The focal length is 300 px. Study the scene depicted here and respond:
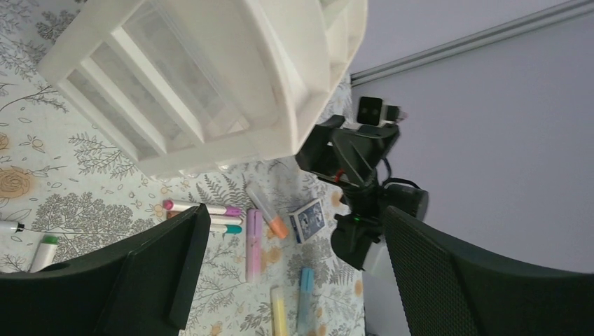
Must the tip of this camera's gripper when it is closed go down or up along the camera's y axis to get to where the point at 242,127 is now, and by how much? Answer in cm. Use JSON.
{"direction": "up", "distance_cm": 5.5}

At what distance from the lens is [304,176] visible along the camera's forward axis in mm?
633

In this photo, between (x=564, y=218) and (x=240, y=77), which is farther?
(x=564, y=218)

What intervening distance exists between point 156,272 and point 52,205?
285 millimetres

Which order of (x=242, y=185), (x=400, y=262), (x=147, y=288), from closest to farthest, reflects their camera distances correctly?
1. (x=147, y=288)
2. (x=400, y=262)
3. (x=242, y=185)

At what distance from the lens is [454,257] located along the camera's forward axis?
81 mm

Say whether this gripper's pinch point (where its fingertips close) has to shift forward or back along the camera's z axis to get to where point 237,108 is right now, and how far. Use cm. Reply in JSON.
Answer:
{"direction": "forward", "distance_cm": 8.6}

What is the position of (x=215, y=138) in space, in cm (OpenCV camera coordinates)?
(-7.5, -3.0, 27.2)

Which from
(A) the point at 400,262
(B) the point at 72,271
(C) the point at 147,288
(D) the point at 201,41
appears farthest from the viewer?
(D) the point at 201,41

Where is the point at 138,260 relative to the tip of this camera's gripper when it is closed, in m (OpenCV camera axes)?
(-0.043, 0.006, -0.065)

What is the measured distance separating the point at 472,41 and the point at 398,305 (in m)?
0.690

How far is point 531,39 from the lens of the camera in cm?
66.1

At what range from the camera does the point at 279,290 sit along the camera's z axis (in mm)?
531

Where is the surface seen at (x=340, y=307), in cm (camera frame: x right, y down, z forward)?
(9.5, 31.1, 68.4)

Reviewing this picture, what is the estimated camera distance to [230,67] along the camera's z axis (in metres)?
0.209

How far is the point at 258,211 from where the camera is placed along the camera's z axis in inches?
19.69

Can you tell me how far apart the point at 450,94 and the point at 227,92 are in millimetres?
696

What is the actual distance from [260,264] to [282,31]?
374 millimetres

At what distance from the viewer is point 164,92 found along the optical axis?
0.246 meters

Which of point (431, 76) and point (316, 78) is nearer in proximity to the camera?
point (316, 78)

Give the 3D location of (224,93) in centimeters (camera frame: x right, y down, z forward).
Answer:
(-5.6, -5.9, 22.8)

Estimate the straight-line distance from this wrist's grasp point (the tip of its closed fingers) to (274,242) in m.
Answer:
0.408

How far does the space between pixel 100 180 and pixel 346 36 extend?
31.3 centimetres

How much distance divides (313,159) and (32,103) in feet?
1.002

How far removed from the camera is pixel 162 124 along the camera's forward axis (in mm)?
279

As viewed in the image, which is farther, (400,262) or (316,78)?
(316,78)

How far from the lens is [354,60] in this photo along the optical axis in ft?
2.660
